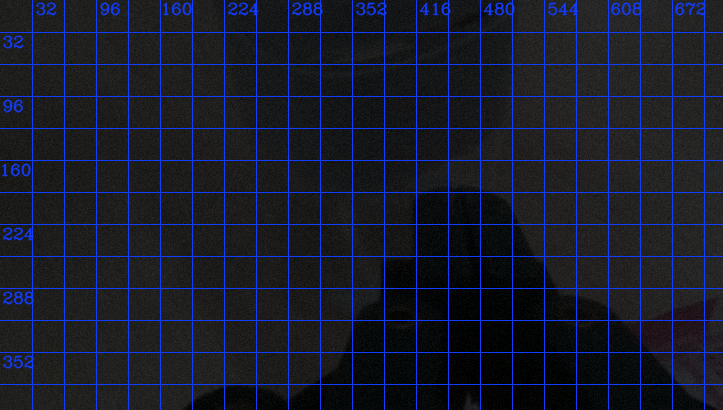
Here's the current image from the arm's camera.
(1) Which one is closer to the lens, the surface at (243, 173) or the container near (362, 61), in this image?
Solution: The container near (362, 61).
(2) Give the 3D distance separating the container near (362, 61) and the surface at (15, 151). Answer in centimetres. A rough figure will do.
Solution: 23 cm.
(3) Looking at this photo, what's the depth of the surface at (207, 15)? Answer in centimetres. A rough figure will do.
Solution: 37 cm.
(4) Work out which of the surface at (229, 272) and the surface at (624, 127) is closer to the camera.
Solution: The surface at (229, 272).
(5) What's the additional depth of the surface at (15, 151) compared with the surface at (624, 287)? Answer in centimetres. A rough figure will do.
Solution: 9 cm.
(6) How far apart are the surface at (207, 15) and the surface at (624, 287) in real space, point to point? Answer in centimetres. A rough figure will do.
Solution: 32 cm.
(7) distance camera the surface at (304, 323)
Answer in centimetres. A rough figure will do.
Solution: 19 cm.
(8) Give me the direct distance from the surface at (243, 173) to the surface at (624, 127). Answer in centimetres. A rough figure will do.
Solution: 19 cm.
